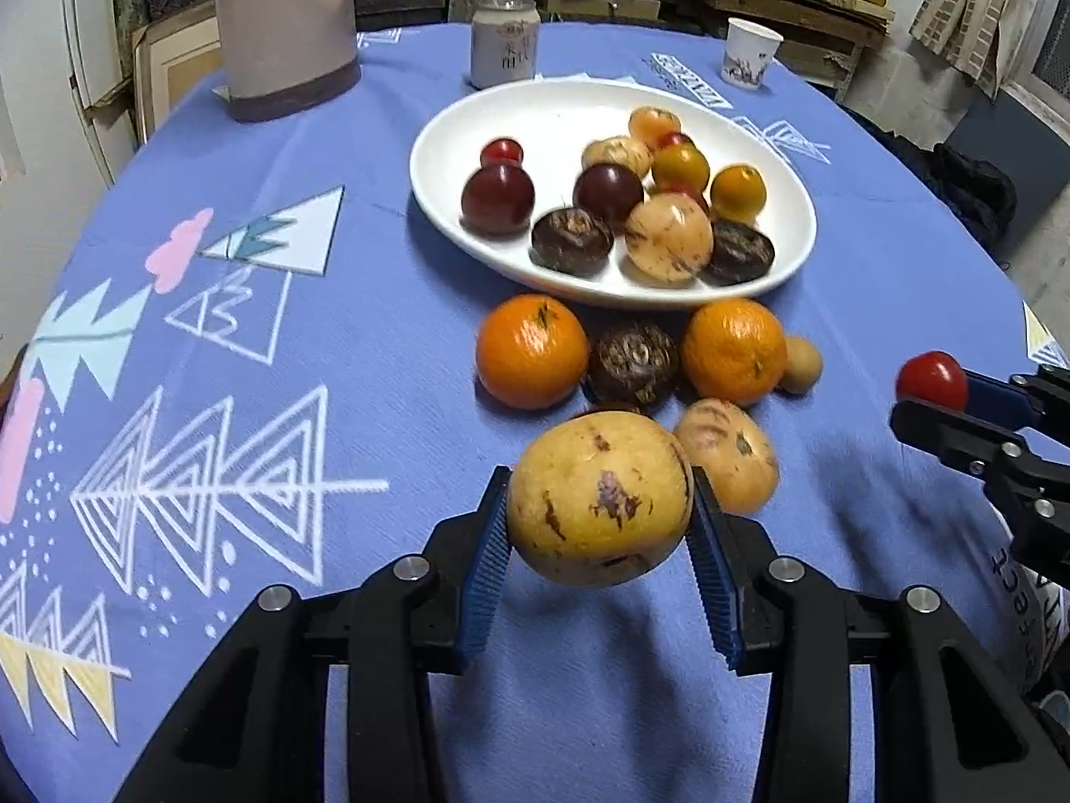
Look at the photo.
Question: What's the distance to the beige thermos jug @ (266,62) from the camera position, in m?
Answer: 0.300 m

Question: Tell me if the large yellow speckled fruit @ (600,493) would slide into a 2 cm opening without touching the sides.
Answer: No

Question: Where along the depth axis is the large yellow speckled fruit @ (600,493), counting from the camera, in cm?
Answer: 8.7 cm

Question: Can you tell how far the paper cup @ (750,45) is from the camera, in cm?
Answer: 46.4 cm

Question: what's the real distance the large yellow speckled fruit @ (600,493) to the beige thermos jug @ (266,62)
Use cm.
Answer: 49.2 cm

